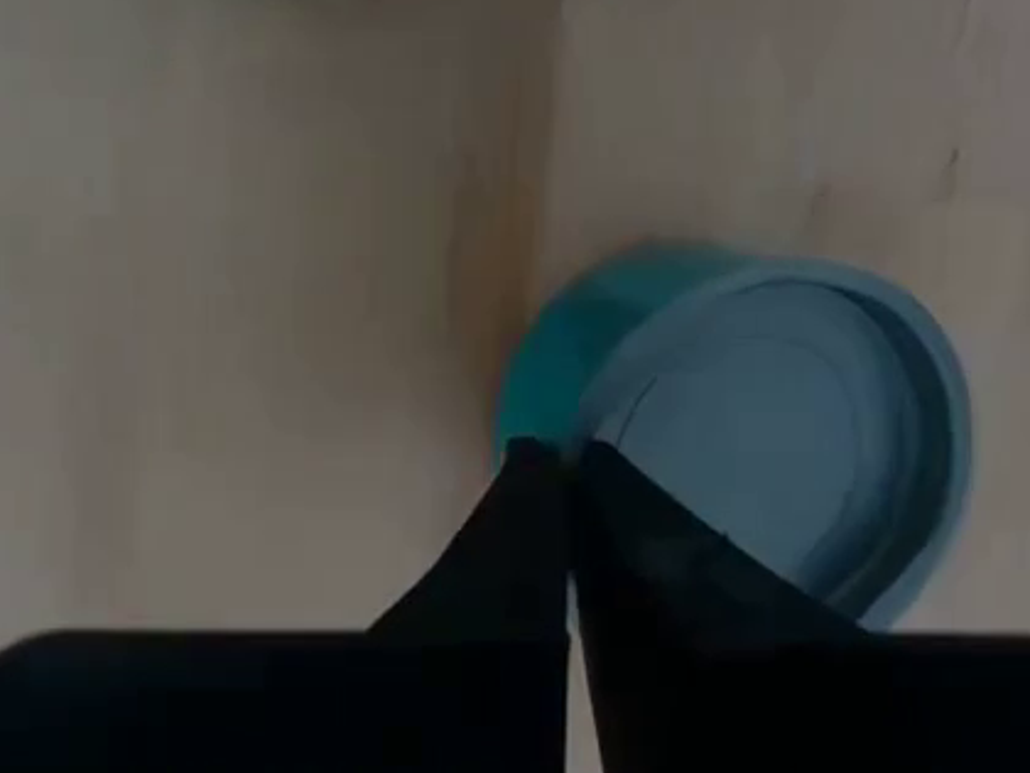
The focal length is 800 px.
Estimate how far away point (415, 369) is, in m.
0.135
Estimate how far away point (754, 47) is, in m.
0.129
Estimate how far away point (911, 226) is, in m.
0.142
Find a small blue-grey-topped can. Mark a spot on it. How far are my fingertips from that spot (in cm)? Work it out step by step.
Where the fingertips would meet: at (579, 488), depth ~ 11.0 cm
Small blue-grey-topped can: at (759, 369), depth ~ 12.7 cm
Forward = object depth - fingertip depth = 12.7 - 11.0 = 1.7 cm
Right of the fingertips ~ 3.0 cm
Down from the fingertips ~ -1.6 cm
Total distance = sqrt(forward**2 + right**2 + down**2) = sqrt(1.7**2 + 3.0**2 + (-1.6)**2) = 3.8 cm
